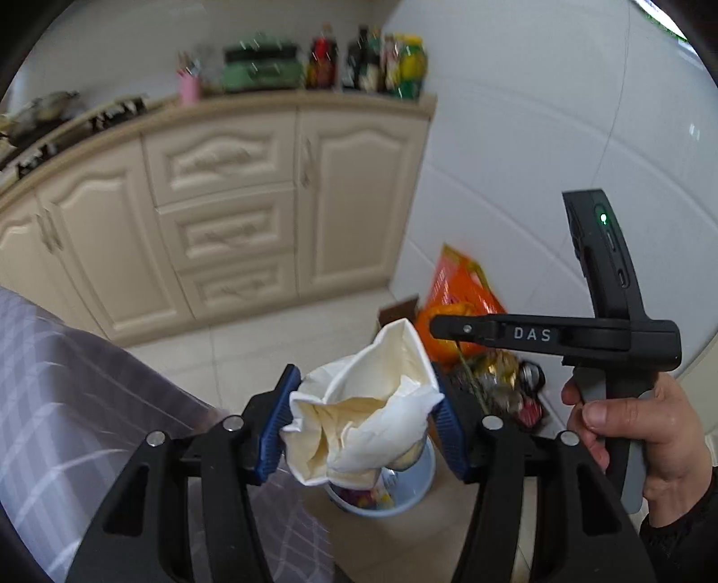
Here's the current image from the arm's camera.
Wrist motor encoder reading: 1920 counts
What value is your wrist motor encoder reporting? My wrist motor encoder is reporting 1920 counts.
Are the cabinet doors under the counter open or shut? The cabinet doors are shut.
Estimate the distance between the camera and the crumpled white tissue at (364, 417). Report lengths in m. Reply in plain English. Close to 0.087 m.
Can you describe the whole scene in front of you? I'm looking at a kitchen with cream cabinets, a curved countertop, white wall tiles and a light tiled floor. My gripper is holding something white and crumpled above a light blue container on the floor, and a hand is holding a black device marked DAS on the right. Bottles and a green appliance stand on the counter, and an orange bag sits near the wall.
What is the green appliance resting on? The kitchen countertop.
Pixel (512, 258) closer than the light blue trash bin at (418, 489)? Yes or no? No
